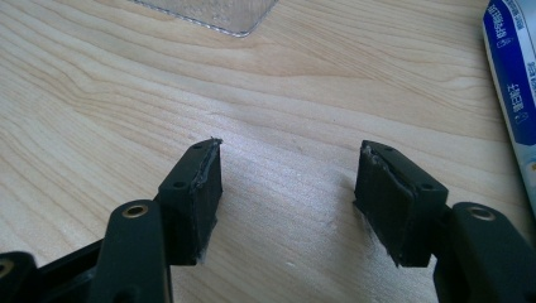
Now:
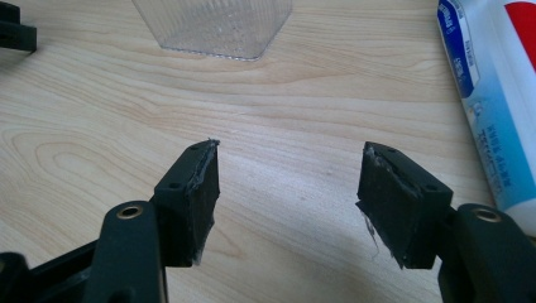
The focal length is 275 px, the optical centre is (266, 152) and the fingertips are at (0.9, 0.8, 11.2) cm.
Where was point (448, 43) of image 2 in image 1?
[497, 60]
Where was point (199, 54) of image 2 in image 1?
[165, 14]
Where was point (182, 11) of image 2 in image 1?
out of view
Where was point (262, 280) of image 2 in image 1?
out of view
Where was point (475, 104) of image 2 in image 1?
out of view
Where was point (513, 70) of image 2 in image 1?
out of view
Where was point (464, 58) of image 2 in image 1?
[526, 87]
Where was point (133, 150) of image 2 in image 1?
[44, 146]
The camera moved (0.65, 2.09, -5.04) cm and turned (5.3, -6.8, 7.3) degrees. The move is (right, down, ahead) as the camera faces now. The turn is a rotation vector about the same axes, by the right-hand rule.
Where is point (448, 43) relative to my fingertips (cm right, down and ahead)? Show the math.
Match in image 1: (497, 60)
Lens distortion: small
Without the rotation = (497, 60) rotated by (-5.3, 6.8, -7.3) degrees = (536, 46)
Shift in x = 536 - 448 = 88 px
Pixels from centre = 536 - 266 = 270 px
Depth = (focal length * move right - pixels from centre * move ahead) / shift = (275 * 0.65 - 270 * (-5.04)) / 88 = (178.75 - (-1360.8)) / 88 = 1539.55 / 88 = 17.5 cm
Right of the camera = (x - centre x) * depth / focal length = (448 - 266) * 17.5 / 275 = 11.6 cm
Down from the camera = (y - centre y) * depth / focal length = (43 - 152) * 17.5 / 275 = -6.9 cm
Offset = (right, down, depth) - fingertips = (11.6, -6.9, 17.5) - (0.9, 0.8, 11.2) = (10.7, -7.7, 6.3) cm
Between the fingers? no
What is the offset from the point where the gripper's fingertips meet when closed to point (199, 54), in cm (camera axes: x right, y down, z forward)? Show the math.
Match in image 1: (165, 14)
Lens distortion: small
Without the rotation = (165, 14) rotated by (-5.3, 6.8, -7.3) degrees = (190, 60)
Shift in x = 190 - 199 = -9 px, too small to triangulate
Depth by eye ~ 22.6 cm
Right of the camera = (x - centre x) * depth / focal length = (199 - 266) * 22.6 / 275 = -5.5 cm
Down from the camera = (y - centre y) * depth / focal length = (54 - 152) * 22.6 / 275 = -8.1 cm
Offset = (right, down, depth) - fingertips = (-5.5, -8.1, 22.6) - (0.9, 0.8, 11.2) = (-6.4, -8.9, 11.4) cm
Between the fingers? no
